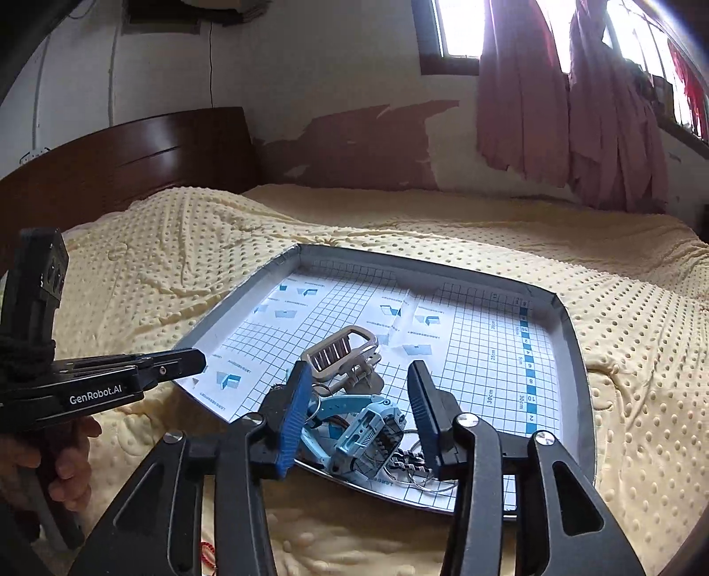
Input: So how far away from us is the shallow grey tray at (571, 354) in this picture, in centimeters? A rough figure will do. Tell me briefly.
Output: In camera coordinates, the shallow grey tray at (571, 354) has a depth of 19 centimeters.
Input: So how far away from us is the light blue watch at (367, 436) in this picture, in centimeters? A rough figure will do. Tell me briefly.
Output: In camera coordinates, the light blue watch at (367, 436) has a depth of 13 centimeters.
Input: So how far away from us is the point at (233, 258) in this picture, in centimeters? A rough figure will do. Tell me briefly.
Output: In camera coordinates, the point at (233, 258) has a depth of 41 centimeters.
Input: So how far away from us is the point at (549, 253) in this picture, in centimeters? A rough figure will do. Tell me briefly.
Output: In camera coordinates, the point at (549, 253) has a depth of 55 centimeters.
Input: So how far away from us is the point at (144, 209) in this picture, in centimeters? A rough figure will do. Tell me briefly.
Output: In camera coordinates, the point at (144, 209) has a depth of 47 centimeters.
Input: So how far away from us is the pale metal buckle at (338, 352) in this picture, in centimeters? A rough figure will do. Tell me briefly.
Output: In camera coordinates, the pale metal buckle at (338, 352) has a depth of 22 centimeters.
